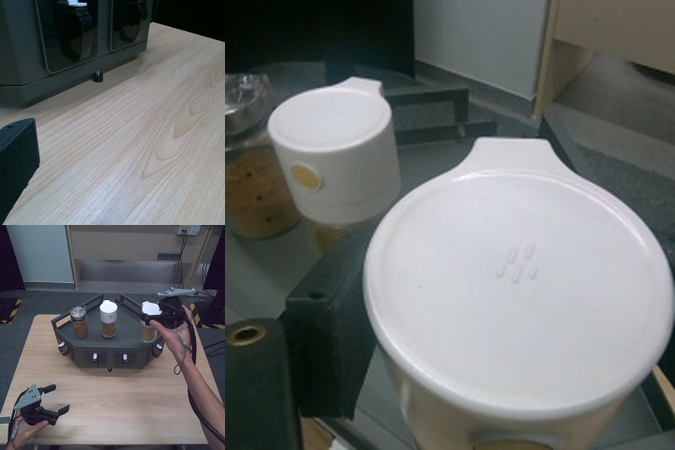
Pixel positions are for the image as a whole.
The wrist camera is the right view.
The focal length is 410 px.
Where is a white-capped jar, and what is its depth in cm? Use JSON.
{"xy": [522, 300], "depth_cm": 7.6}
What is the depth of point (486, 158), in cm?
11.3
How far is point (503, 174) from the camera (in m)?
0.100
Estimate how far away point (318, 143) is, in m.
0.177
